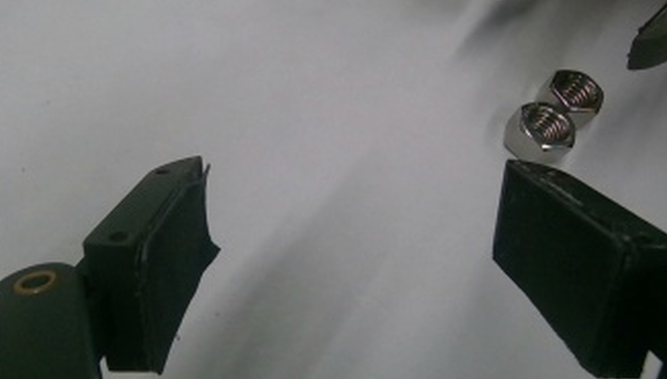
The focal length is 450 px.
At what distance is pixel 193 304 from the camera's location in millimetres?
128

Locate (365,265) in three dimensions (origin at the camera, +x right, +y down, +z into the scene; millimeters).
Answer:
(10, 24, 143)

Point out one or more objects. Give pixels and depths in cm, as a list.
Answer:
- nuts (555, 109): 16.6 cm

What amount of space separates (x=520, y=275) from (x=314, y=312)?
0.063 m

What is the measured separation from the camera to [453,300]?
0.142 metres

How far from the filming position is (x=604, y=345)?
7.1cm

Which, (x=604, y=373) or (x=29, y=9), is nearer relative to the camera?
(x=604, y=373)

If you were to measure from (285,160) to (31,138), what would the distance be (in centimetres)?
8.6

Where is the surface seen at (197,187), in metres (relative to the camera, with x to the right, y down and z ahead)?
(-0.029, 0.000, 0.093)

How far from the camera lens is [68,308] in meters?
0.059

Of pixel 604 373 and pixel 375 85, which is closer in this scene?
pixel 604 373

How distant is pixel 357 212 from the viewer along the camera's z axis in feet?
0.495

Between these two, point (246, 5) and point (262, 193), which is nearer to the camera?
point (262, 193)

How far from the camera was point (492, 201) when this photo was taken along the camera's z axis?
0.531 ft

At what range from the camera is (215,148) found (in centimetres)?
15.3

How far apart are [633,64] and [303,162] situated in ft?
0.383

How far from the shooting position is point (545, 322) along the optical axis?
0.472 ft

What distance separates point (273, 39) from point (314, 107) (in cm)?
3.7
